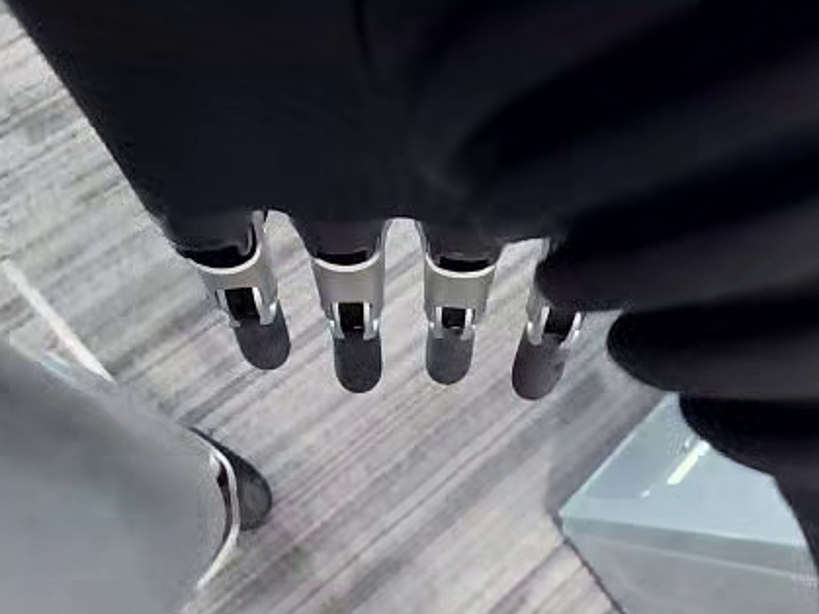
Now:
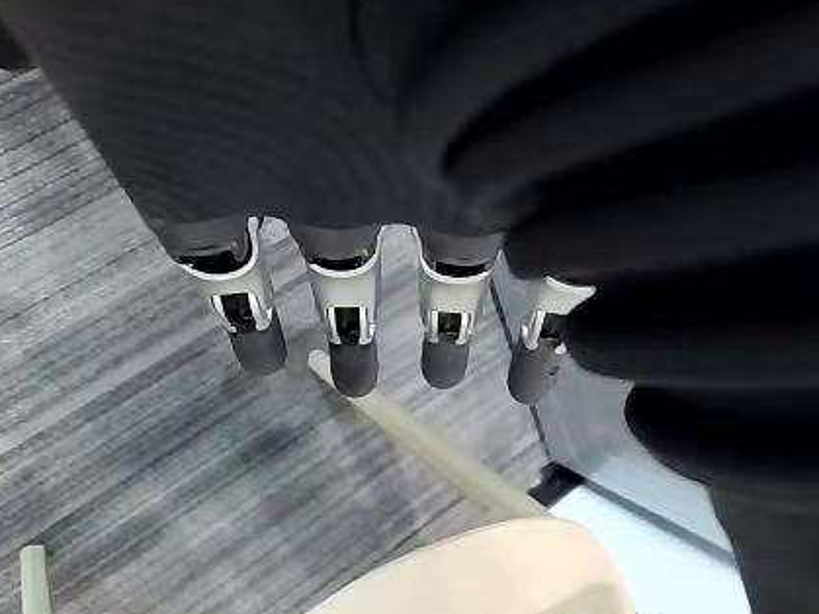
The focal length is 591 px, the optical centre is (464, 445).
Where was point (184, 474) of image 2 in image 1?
out of view
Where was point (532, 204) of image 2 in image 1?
on the gripper
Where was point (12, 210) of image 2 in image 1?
out of view
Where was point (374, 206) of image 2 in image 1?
on the gripper
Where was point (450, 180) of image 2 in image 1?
on the gripper
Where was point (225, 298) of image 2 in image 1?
on the gripper
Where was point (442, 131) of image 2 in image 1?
on the gripper
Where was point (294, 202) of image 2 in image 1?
on the gripper
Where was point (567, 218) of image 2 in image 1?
on the gripper
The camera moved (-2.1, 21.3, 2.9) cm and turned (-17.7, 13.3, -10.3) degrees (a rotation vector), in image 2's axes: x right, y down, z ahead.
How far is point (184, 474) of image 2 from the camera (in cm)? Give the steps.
In image 1: out of view, so can't triangulate
Depth by eye: about 62.7 cm
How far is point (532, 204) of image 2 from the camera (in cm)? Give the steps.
In image 1: it moves with the camera, so can't triangulate
Depth by eye: about 6.9 cm
